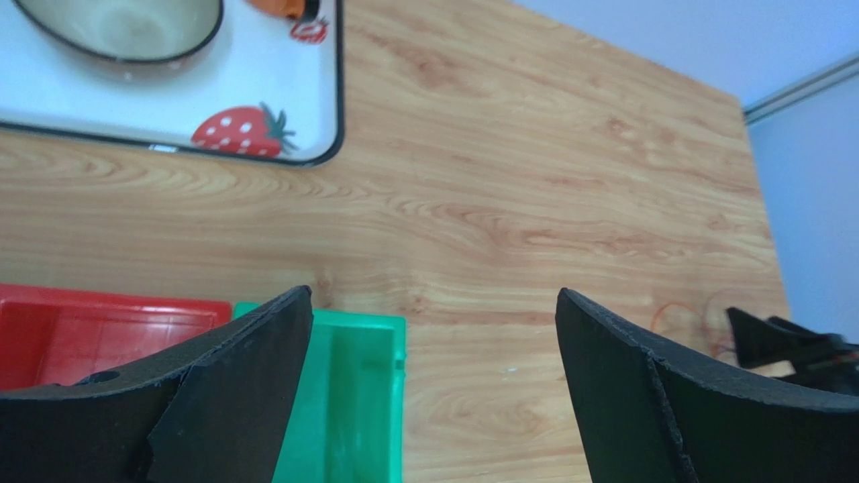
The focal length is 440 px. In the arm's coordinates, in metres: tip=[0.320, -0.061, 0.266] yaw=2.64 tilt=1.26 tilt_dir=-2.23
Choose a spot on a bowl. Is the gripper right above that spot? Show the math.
Bowl: pixel (129, 34)
Going straight down, the gripper lands at: (302, 358)
Gap right in the image ≈ -0.169 m
Gap up in the image ≈ 0.242 m
Image right, in the arm's axes = (cos(yaw), sin(yaw)) = (cos(2.64), sin(2.64)) = (-0.877, 0.481)
Image up, in the arm's axes = (-sin(yaw), cos(yaw)) = (-0.481, -0.877)
Move = gap right × image right + gap up × image up = -0.169 × (-0.877, 0.481) + 0.242 × (-0.481, -0.877) = (0.032, -0.294) m
New position = tip + move = (0.320, -0.061) + (0.032, -0.294) = (0.352, -0.355) m
Distance to move = √(0.032² + (-0.294)²) = 0.296 m
Lined up (within 0.02 m)? 0.296 ≥ 0.02, so no
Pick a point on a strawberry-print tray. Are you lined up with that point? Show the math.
Strawberry-print tray: pixel (249, 108)
Going straight down, the gripper lands at: (302, 358)
Gap right in the image ≈ -0.074 m
Gap up in the image ≈ 0.215 m
Image right, in the arm's axes = (cos(yaw), sin(yaw)) = (cos(2.64), sin(2.64)) = (-0.877, 0.481)
Image up, in the arm's axes = (-sin(yaw), cos(yaw)) = (-0.481, -0.877)
Move = gap right × image right + gap up × image up = -0.074 × (-0.877, 0.481) + 0.215 × (-0.481, -0.877) = (-0.039, -0.224) m
New position = tip + move = (0.320, -0.061) + (-0.039, -0.224) = (0.281, -0.285) m
Distance to move = √((-0.039)² + (-0.224)²) = 0.227 m
Lined up (within 0.02 m)? 0.227 ≥ 0.02, so no
